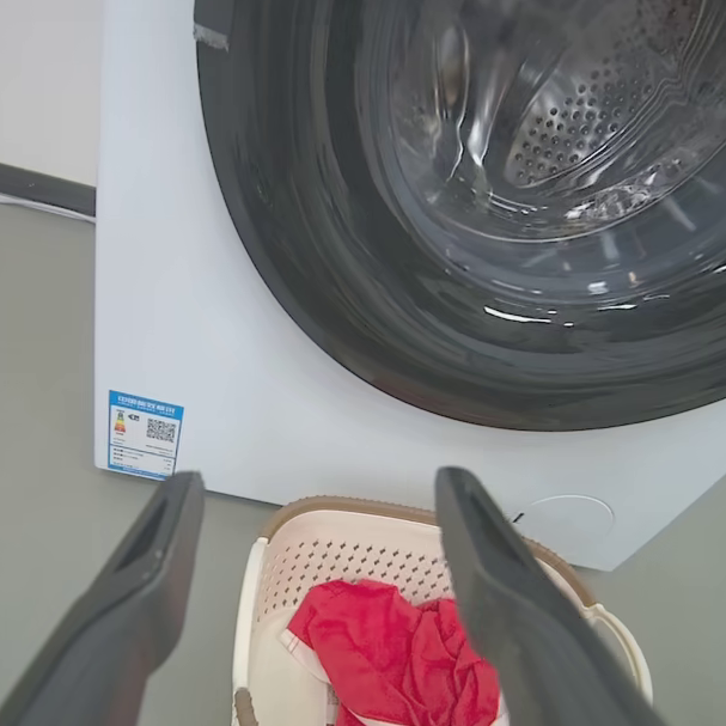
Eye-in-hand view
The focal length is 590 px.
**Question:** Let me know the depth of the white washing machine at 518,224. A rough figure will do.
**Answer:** About 46cm.

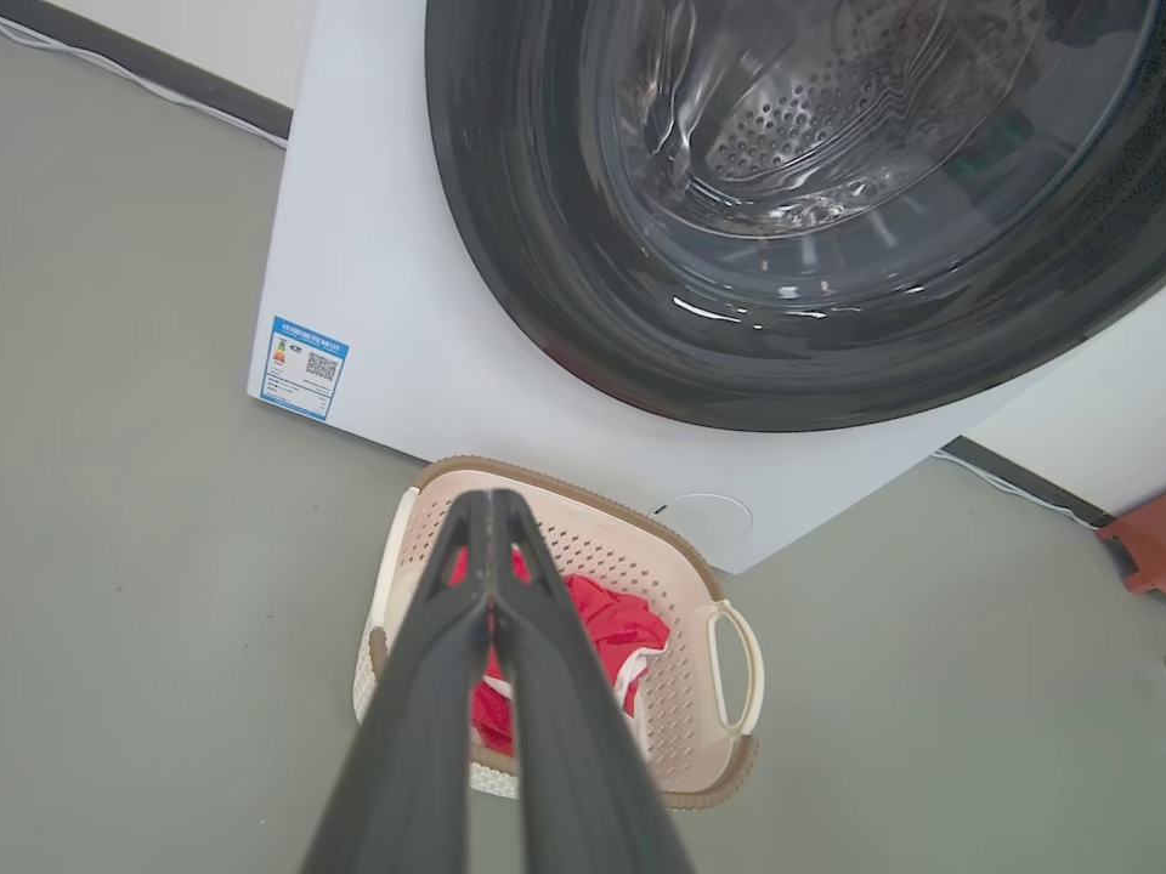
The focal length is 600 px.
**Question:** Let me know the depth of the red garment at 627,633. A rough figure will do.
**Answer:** About 54cm.

